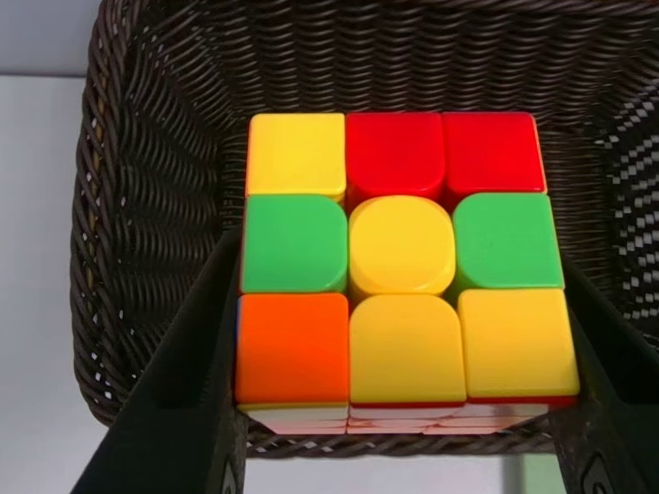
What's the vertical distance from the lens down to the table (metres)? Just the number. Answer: 0.318
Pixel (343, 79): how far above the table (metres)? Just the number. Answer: 0.061
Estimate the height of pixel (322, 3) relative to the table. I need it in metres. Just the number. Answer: 0.111
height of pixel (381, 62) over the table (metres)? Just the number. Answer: 0.075
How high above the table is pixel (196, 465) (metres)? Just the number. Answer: 0.239
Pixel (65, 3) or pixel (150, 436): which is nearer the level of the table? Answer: pixel (65, 3)
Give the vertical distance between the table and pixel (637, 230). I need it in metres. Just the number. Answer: 0.033
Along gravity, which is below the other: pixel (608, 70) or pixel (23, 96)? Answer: pixel (23, 96)
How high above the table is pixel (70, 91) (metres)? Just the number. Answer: 0.000
